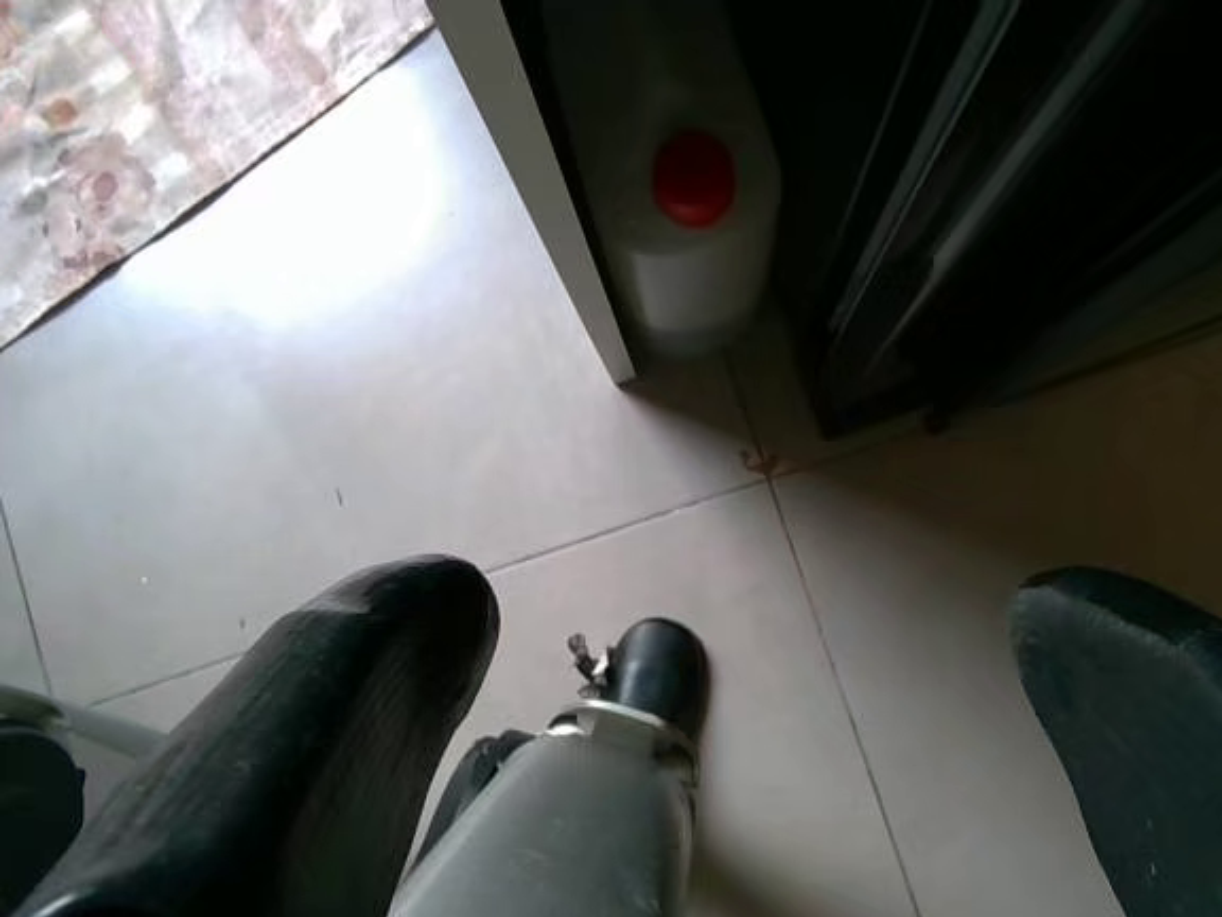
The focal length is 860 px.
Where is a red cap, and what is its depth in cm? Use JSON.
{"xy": [679, 192], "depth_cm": 43.5}
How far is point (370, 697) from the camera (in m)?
0.070
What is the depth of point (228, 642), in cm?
67.8
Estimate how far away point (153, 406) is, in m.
0.693
